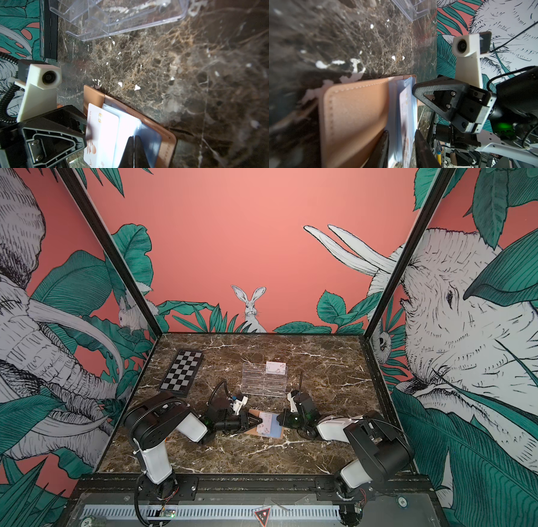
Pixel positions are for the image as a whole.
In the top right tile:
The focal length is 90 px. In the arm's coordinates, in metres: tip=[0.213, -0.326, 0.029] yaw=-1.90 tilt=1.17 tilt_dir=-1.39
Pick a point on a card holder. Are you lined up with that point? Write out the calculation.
Card holder: pixel (356, 116)
Going straight down, the gripper lands at: (385, 131)
Error right in the image ≈ -0.042 m
Error up in the image ≈ 0.029 m
Image right, in the arm's axes = (cos(yaw), sin(yaw)) = (cos(-1.90), sin(-1.90)) = (-0.323, -0.946)
Image up, in the arm's axes = (-sin(yaw), cos(yaw)) = (0.946, -0.323)
Move = error right × image right + error up × image up = -0.042 × (-0.323, -0.946) + 0.029 × (0.946, -0.323) = (0.041, 0.030) m
New position = tip + move = (0.213, -0.326) + (0.041, 0.030) = (0.254, -0.296) m
Length of the move = √(0.041² + 0.030²) = 0.051 m
Lined up (within 0.02 m)? 0.051 ≥ 0.02, so no
